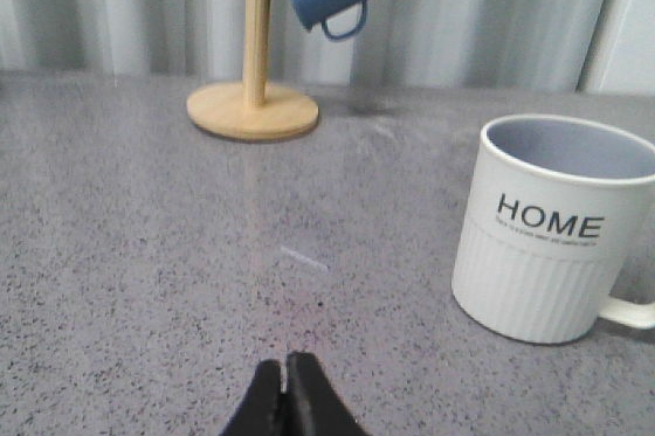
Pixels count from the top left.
so is the cup seen at x=563, y=196 left of the tool tip or what

no

How far is the cup seen at x=563, y=196 beyond where the jaws currently end, along the gripper axis?

That'd be 14.6 cm.

The cup seen at x=563, y=196 relative to the end effector axis, up/down, as seen from the wrist camera?

Should be 0.1 cm up.

